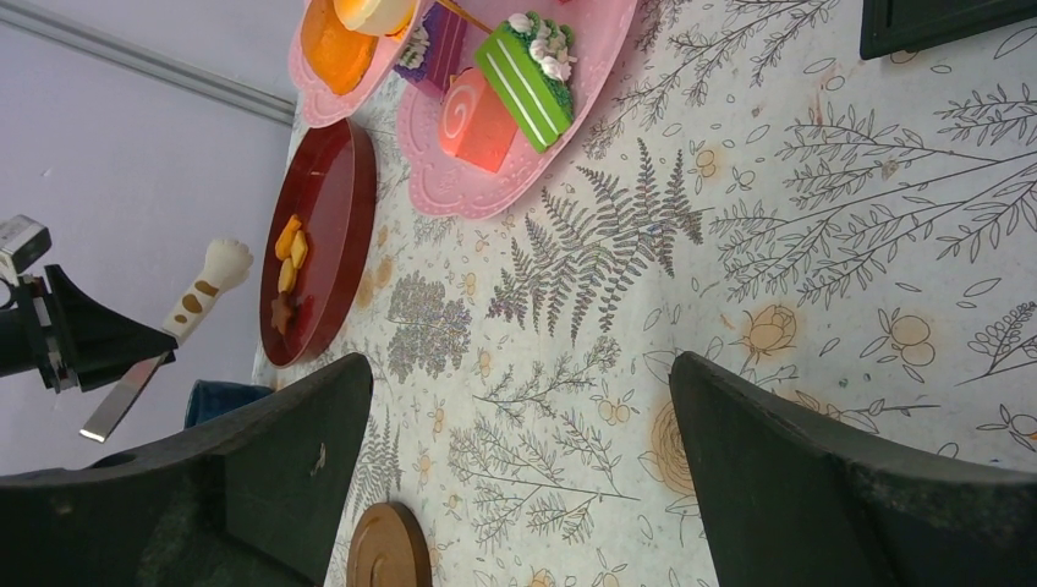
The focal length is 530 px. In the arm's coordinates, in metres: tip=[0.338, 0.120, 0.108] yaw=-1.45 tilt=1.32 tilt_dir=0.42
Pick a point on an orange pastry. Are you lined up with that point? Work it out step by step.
Orange pastry: at (336, 48)
Going straight down, the gripper lands at: (719, 393)
Error right in the picture ~ -0.137 m
Error up in the picture ~ 0.198 m
Picture right, in the arm's axes = (cos(yaw), sin(yaw)) = (cos(-1.45), sin(-1.45)) = (0.121, -0.993)
Picture up, in the arm's axes = (-sin(yaw), cos(yaw)) = (0.993, 0.121)
Move = error right * picture right + error up * picture up = -0.137 * (0.121, -0.993) + 0.198 * (0.993, 0.121) = (0.180, 0.160) m
New position = tip + move = (0.338, 0.120) + (0.180, 0.160) = (0.518, 0.280) m
Distance to move = sqrt(0.180**2 + 0.160**2) = 0.241 m
Lined up (within 0.02 m)? 0.241 >= 0.02, so no
